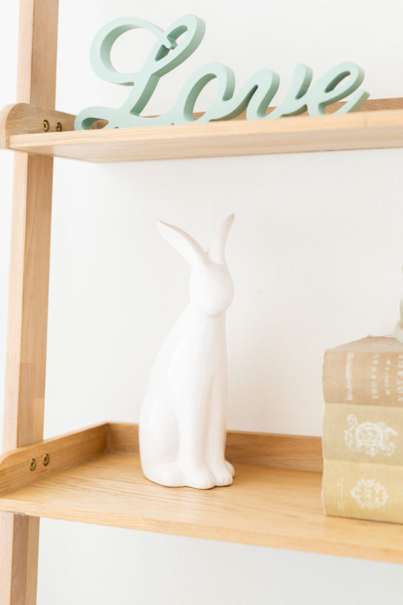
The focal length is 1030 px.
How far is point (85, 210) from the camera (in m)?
1.194
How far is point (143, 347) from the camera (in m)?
1.174
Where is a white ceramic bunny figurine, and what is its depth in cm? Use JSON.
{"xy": [192, 376], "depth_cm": 101.4}
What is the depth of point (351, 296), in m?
1.087
